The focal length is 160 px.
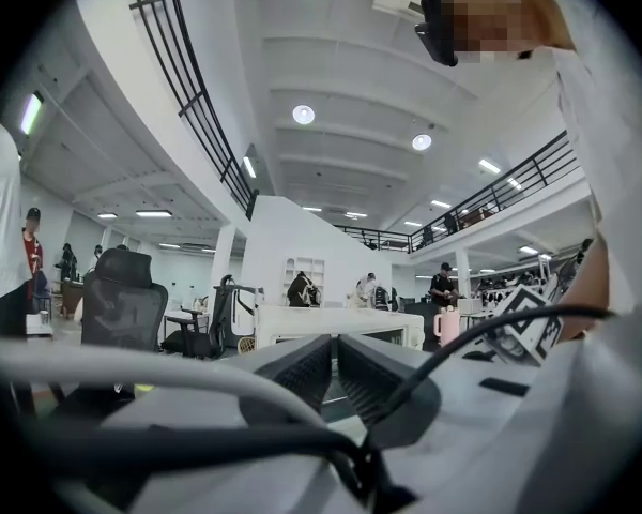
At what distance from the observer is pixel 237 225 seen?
354.8cm

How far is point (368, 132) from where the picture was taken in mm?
4391

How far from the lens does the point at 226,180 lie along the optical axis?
9.877 feet

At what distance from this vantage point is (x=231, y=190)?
3.358 m

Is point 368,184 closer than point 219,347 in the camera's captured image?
No

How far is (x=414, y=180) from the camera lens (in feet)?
18.801

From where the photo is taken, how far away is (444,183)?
531.7cm

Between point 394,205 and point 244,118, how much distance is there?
7202 mm

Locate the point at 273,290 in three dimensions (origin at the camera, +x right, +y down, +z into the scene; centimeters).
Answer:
(-116.1, 82.3, 382.4)

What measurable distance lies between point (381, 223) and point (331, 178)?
157.27 inches

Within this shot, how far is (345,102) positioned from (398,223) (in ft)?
22.153

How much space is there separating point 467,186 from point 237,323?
9.207 m

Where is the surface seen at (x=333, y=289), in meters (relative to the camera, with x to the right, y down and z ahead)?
(0.308, 0.832, 4.031)

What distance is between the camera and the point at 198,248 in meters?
5.472

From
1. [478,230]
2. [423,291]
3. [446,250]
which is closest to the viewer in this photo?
[478,230]

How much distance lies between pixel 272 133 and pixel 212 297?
5.152 m

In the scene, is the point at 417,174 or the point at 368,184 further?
the point at 368,184

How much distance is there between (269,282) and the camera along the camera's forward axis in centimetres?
386.9

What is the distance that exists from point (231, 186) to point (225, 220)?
0.927m

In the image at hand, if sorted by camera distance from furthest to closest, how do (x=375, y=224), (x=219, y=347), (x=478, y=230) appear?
(x=375, y=224) → (x=478, y=230) → (x=219, y=347)

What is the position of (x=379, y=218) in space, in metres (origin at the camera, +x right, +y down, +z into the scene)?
(3.226, -2.112, 8.435)

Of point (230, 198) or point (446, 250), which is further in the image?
point (446, 250)

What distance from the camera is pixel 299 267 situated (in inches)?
157.63
